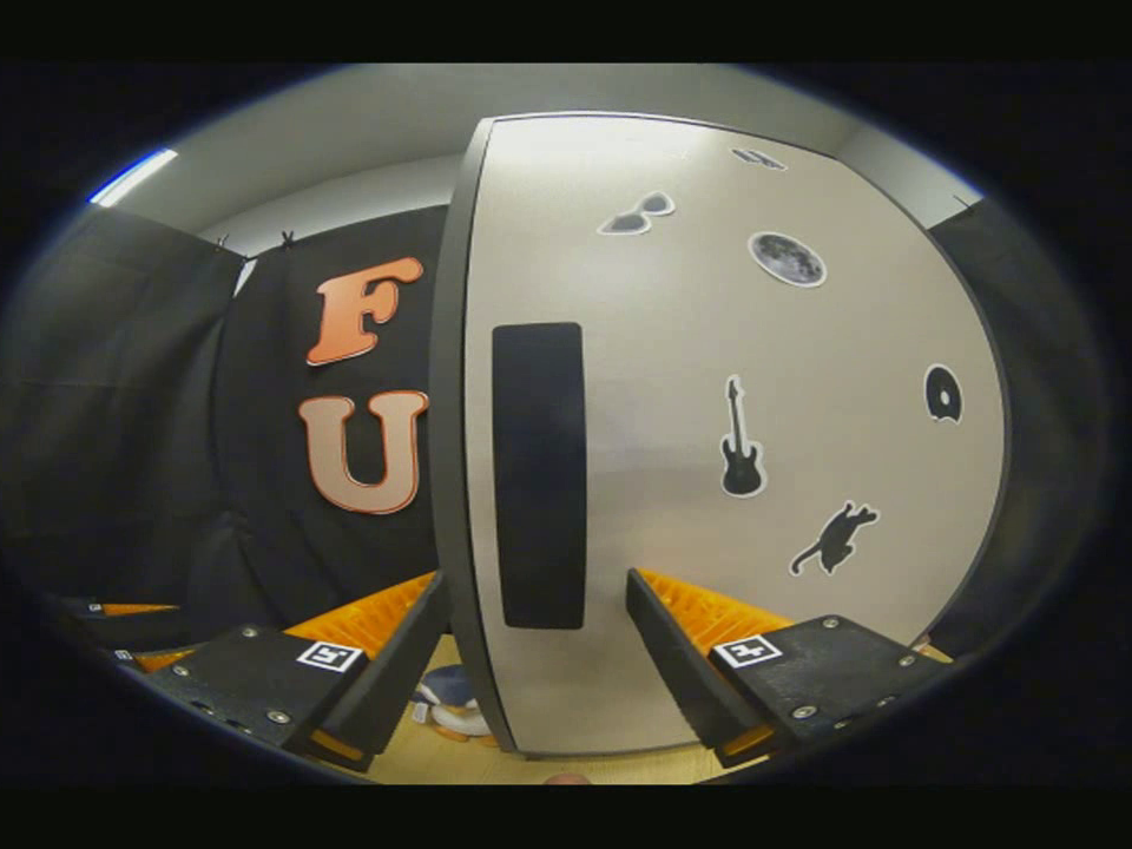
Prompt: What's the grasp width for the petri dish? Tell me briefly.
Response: I don't see any petri dish in this image.

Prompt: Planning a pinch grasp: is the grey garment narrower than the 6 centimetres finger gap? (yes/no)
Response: This photo doesn't show any grey garment.

